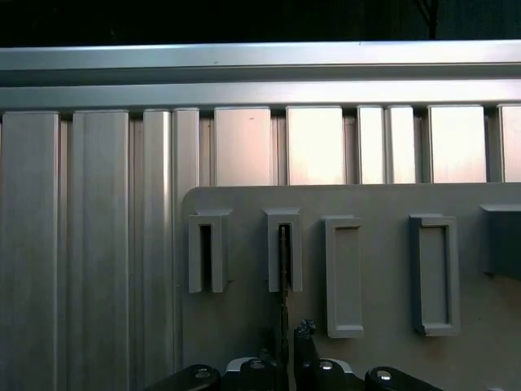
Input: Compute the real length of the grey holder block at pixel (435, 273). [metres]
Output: Around 0.059 metres, longest side.
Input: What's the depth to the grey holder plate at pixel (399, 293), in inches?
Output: The depth is 6.6 inches.
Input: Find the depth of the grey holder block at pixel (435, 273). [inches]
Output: The camera is 6.3 inches from the grey holder block at pixel (435, 273).
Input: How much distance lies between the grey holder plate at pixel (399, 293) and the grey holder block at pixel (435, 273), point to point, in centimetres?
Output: Just about 2.1 centimetres.
